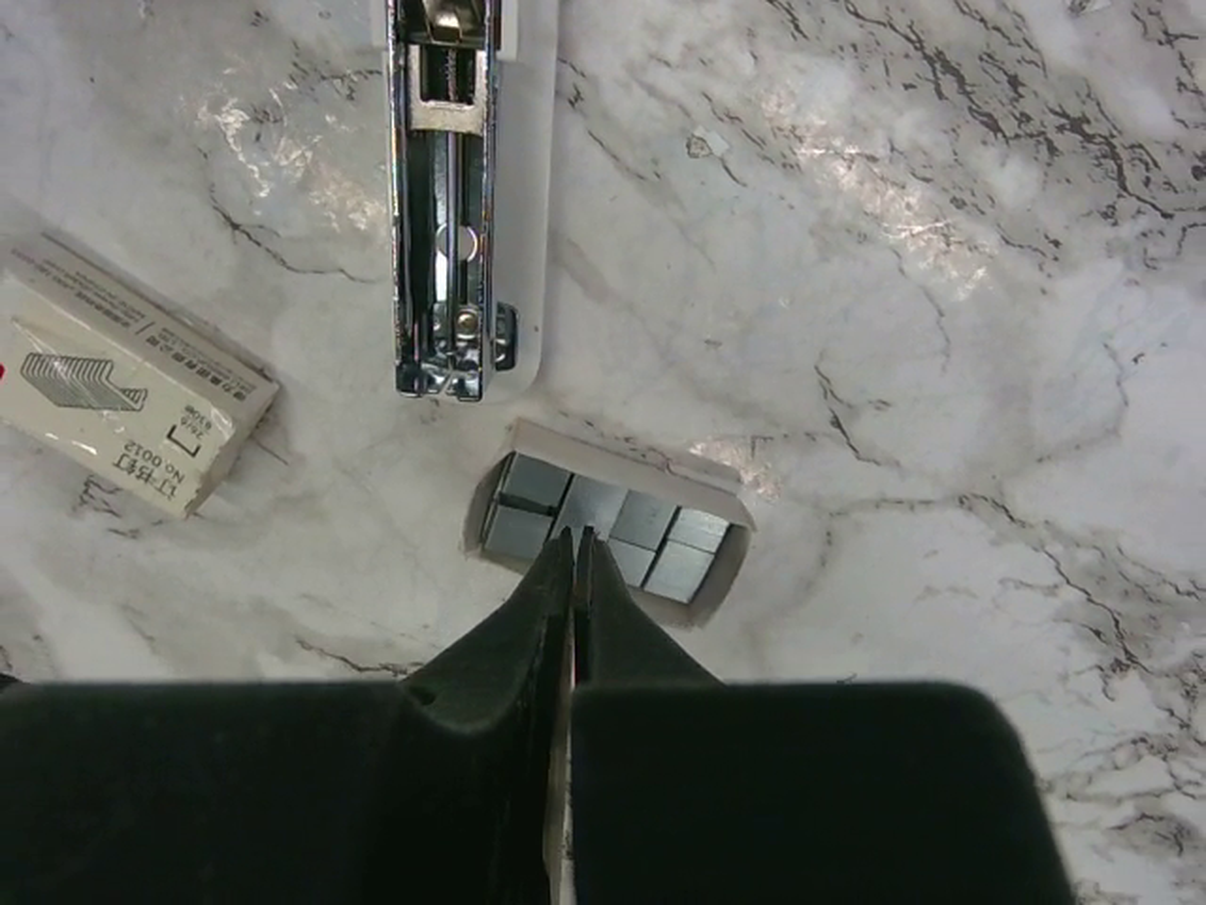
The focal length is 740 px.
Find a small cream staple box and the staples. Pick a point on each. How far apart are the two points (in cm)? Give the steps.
Small cream staple box: at (123, 387), depth: about 14.3 cm
Staples: at (660, 521), depth: about 16.3 cm
Difference across the image: about 11.0 cm
Depth difference = 16.3 - 14.3 = 2.0 cm
Total distance = sqrt(difference across the image^2 + depth difference^2) = sqrt(11.0^2 + 2.0^2) = 11.2 cm
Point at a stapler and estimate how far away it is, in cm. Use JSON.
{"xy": [449, 208], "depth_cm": 11.8}
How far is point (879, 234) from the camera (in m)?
0.144
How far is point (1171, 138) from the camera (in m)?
0.136
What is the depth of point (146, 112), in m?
0.136
